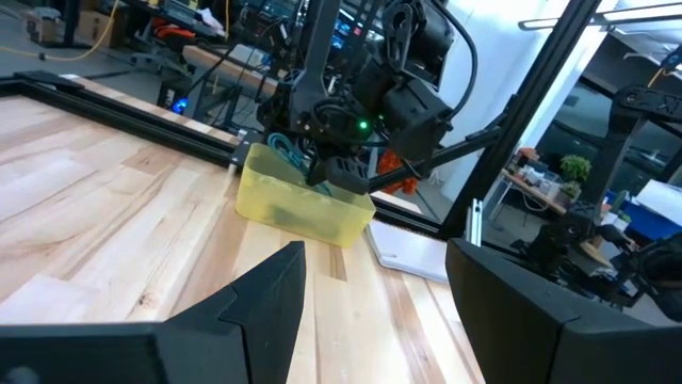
- Camera-to-yellow bin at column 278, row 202 range?
A: 436 mm B: 206 mm C: 46 mm D: 98 mm
- A
- Would the gripper have to move left or right to meet the yellow bin?
A: left B: right
- A
